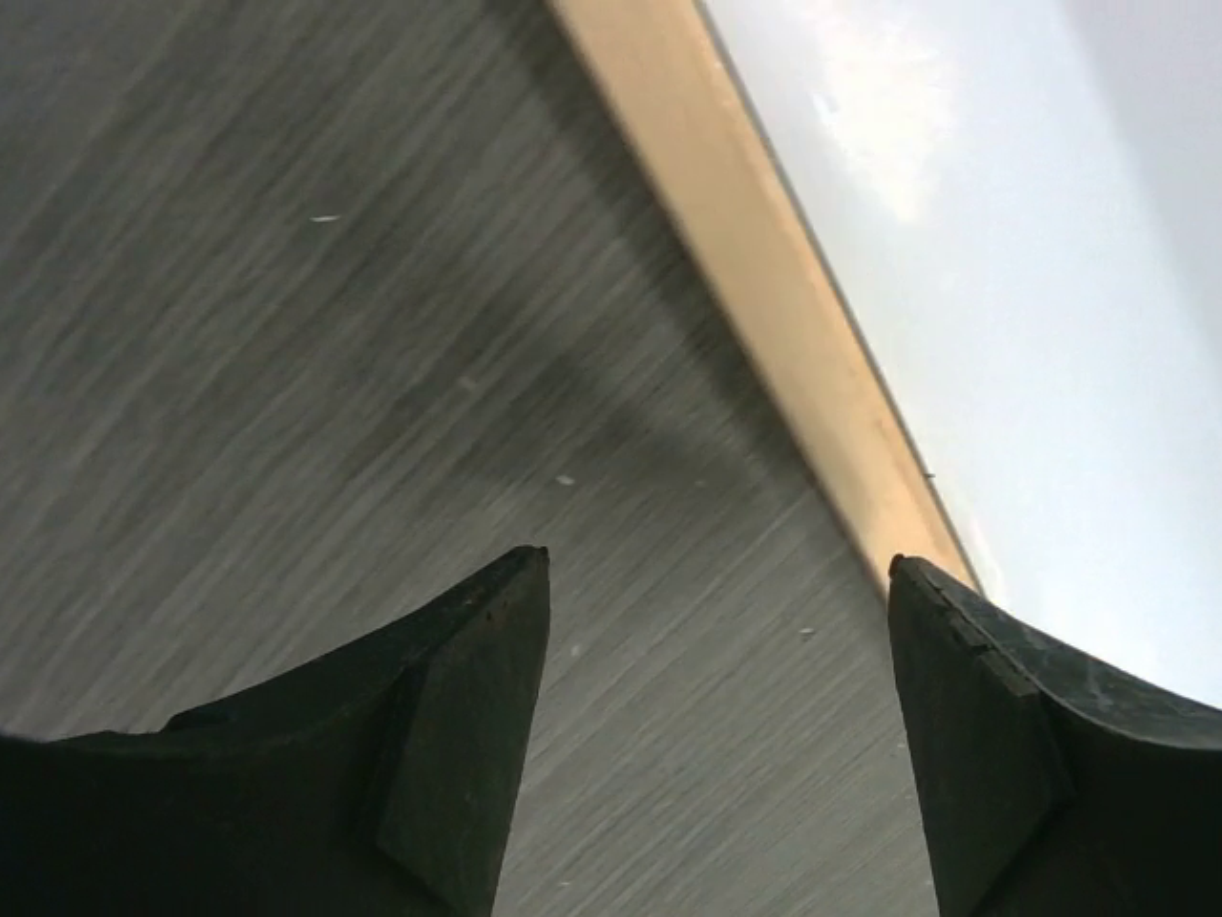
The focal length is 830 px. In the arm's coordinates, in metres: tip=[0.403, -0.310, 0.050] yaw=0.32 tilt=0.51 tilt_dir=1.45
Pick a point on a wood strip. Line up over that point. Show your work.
Wood strip: at (760, 268)
Spot straight below the gripper: (688, 502)
Error right in the picture ~ 0.013 m
Error up in the picture ~ 0.048 m
Picture right, in the arm's axes = (cos(yaw), sin(yaw)) = (cos(0.32), sin(0.32)) = (0.949, 0.315)
Picture up, in the arm's axes = (-sin(yaw), cos(yaw)) = (-0.315, 0.949)
Move = error right * picture right + error up * picture up = 0.013 * (0.949, 0.315) + 0.048 * (-0.315, 0.949) = (-0.003, 0.050) m
Target = tip + move = (0.403, -0.310) + (-0.003, 0.050) = (0.400, -0.260) m
Length of the move = sqrt((-0.003)**2 + 0.050**2) = 0.050 m
Lined up before moving (within 0.02 m)? 0.050 >= 0.02, so no
